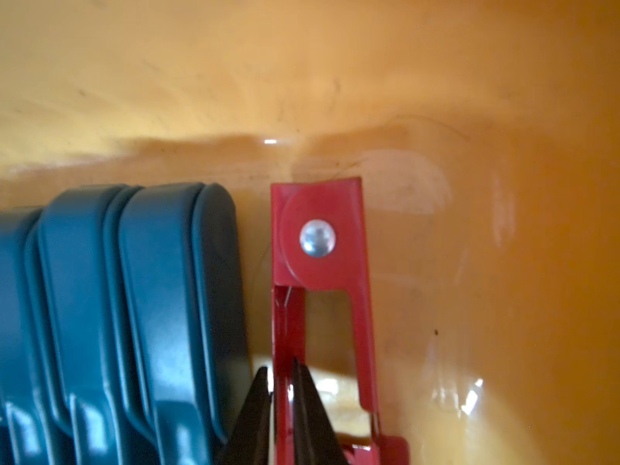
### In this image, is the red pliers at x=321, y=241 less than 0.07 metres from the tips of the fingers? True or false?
True

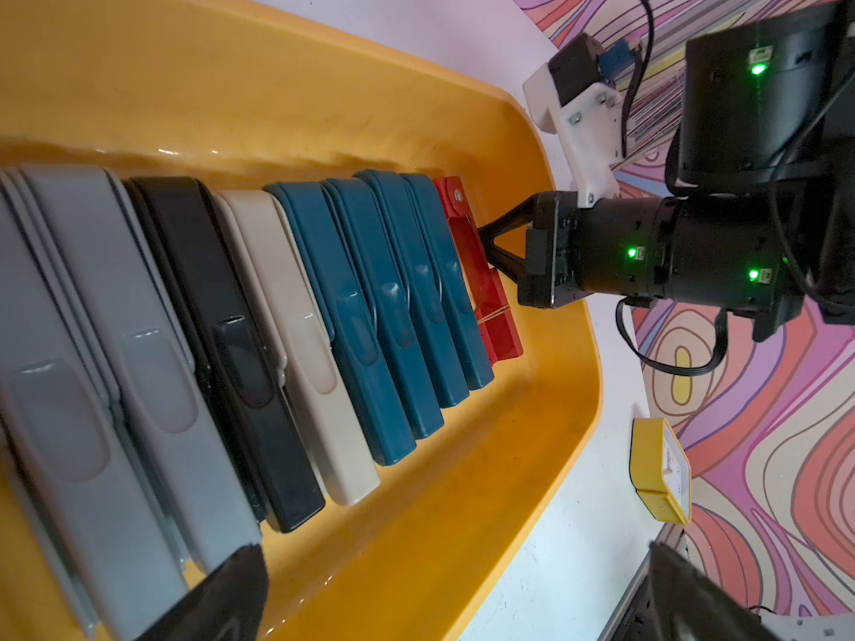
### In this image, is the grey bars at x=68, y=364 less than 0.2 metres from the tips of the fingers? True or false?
True

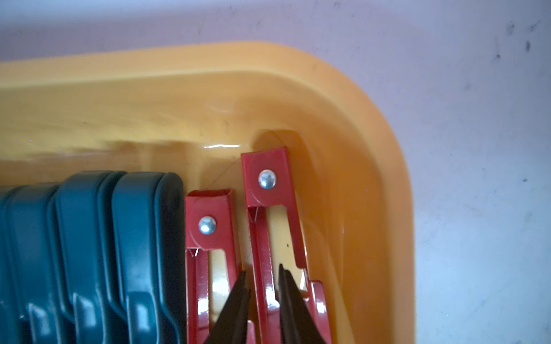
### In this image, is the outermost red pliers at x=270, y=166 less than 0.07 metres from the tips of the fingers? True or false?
True

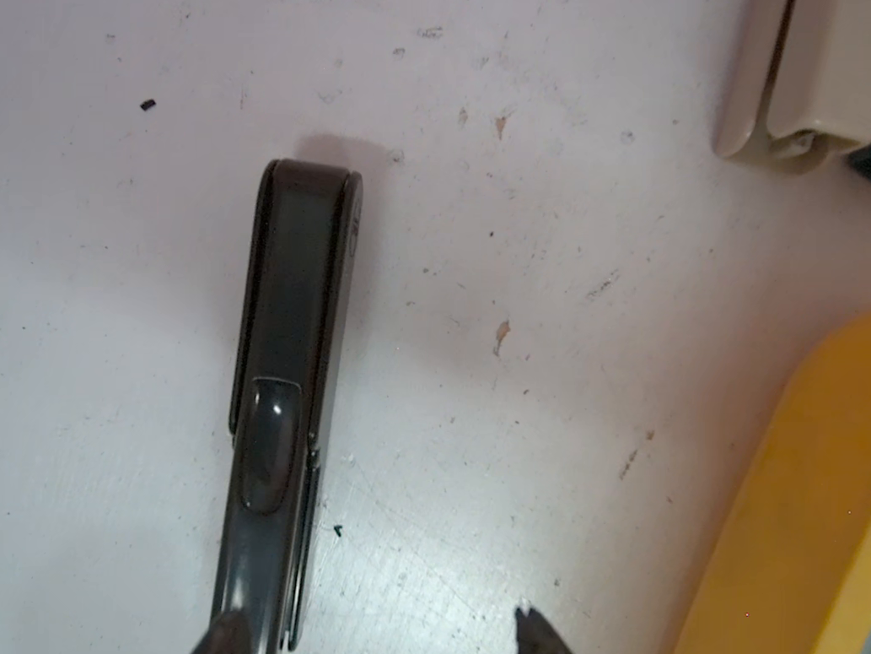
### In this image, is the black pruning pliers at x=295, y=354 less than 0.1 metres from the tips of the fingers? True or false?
True

